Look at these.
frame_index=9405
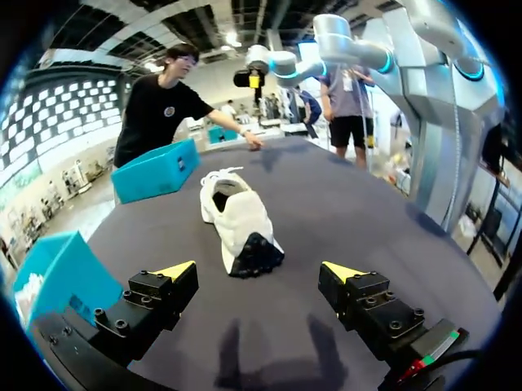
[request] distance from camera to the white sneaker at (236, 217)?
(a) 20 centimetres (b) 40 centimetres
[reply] a
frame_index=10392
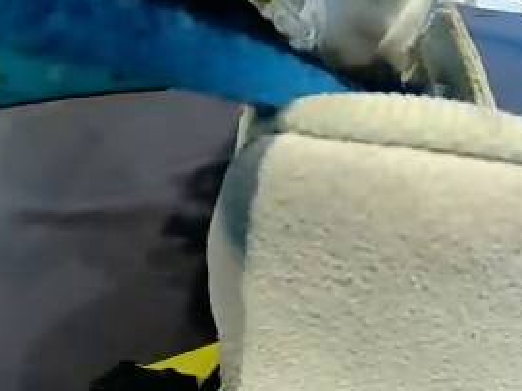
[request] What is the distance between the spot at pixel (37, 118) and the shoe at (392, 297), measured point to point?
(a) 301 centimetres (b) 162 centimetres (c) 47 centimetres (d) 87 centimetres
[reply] c
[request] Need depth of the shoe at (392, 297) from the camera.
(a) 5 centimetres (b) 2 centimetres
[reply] a
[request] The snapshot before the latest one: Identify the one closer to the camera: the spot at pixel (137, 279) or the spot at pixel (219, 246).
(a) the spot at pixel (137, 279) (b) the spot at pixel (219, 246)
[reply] a
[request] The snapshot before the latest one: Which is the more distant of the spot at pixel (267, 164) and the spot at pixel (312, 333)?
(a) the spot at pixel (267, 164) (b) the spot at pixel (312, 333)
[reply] a
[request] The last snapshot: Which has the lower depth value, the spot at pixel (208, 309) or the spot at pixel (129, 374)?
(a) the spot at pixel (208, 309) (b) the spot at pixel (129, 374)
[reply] b
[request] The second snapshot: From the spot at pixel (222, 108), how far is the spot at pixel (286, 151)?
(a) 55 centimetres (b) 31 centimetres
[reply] b
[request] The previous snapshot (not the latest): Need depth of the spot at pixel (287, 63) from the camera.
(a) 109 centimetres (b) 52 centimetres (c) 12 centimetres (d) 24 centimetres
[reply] b
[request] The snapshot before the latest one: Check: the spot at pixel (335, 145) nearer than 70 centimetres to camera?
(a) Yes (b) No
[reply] b
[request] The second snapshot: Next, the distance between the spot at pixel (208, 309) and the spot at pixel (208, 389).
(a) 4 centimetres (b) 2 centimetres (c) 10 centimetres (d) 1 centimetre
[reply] c
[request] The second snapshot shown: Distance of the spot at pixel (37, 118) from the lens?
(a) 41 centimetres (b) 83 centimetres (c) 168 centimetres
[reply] a
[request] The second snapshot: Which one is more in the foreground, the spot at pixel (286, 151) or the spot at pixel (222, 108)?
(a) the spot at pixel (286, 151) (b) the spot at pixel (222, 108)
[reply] a
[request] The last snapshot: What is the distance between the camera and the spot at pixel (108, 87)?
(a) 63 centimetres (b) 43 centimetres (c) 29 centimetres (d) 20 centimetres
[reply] b
